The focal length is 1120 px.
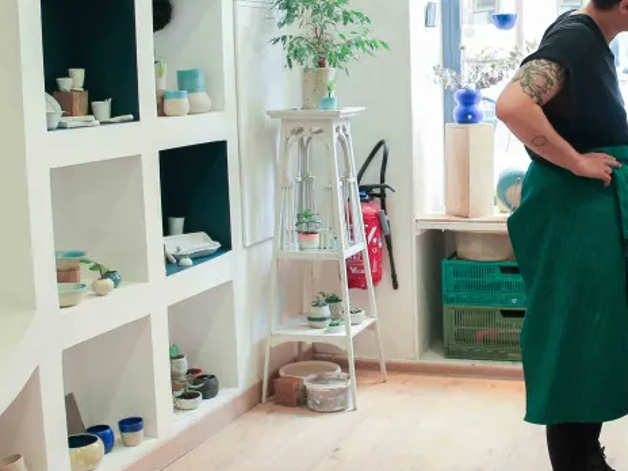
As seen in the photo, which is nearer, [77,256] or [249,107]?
[77,256]

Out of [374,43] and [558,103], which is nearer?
[558,103]

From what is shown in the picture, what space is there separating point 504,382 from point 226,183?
1.28m

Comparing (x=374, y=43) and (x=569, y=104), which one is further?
(x=374, y=43)

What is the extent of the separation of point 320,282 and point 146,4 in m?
1.45

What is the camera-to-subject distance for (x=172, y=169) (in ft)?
12.6

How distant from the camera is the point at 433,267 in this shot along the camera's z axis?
14.7ft

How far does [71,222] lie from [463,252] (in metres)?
1.57

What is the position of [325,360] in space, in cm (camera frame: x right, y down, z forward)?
(5, 47, 430)

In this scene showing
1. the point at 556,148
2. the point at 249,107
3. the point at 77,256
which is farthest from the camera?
the point at 249,107

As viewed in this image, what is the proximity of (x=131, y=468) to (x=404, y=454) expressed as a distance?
809 millimetres

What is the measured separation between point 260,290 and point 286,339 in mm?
195

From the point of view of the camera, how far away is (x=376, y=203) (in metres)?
4.18

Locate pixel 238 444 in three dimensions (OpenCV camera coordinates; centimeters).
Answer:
(-23, 66, 364)

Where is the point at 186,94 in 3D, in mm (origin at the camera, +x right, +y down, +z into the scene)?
(-397, -446, 3563)

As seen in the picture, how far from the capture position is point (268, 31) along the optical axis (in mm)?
3984

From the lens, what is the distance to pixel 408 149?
13.7 feet

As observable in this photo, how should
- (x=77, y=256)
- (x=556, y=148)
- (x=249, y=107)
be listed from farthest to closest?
(x=249, y=107) > (x=77, y=256) > (x=556, y=148)

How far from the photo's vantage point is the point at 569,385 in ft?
8.31

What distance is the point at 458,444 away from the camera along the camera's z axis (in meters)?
3.53

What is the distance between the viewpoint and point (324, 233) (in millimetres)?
4052

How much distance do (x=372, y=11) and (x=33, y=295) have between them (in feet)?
6.05

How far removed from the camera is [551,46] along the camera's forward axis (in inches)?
98.2
